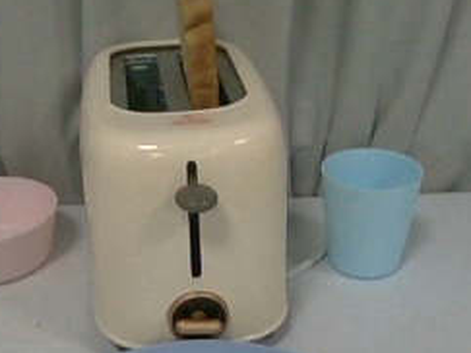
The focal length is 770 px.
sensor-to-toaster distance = 446 mm.
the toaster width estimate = 123 mm.
